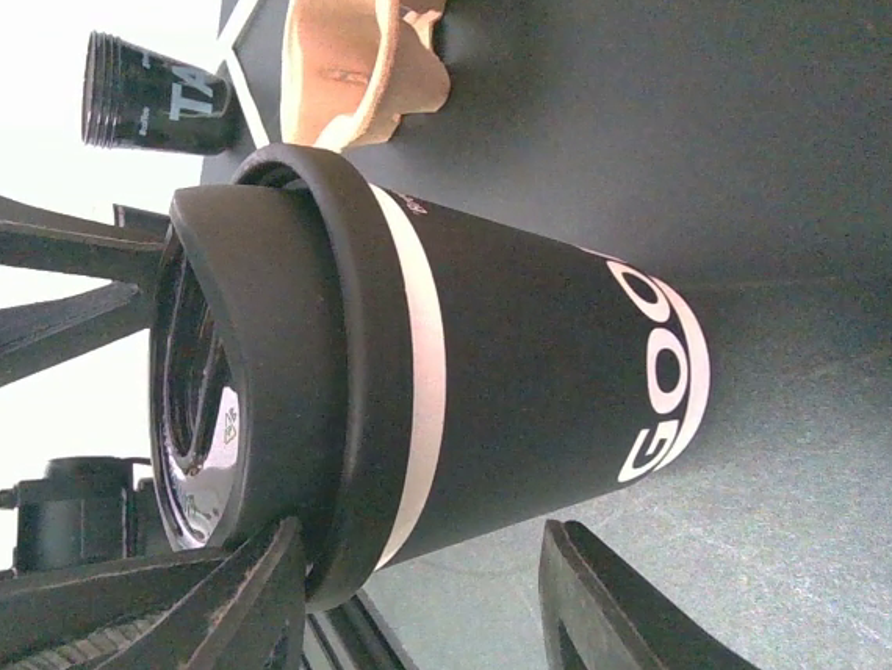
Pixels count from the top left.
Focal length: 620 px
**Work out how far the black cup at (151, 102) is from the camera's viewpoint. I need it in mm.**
456

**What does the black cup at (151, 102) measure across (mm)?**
68

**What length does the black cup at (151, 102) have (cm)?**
11.0

